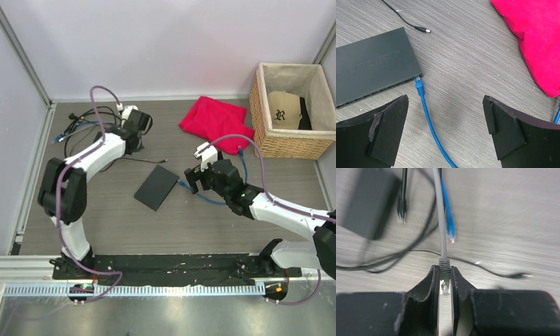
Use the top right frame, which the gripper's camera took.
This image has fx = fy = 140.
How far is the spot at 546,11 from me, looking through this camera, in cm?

approx. 28 cm

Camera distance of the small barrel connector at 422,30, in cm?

approx. 28 cm

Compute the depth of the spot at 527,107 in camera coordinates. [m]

approx. 0.27 m

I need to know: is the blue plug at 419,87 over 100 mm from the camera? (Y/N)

Y

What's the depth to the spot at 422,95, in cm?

approx. 24 cm

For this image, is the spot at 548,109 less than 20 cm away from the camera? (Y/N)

N

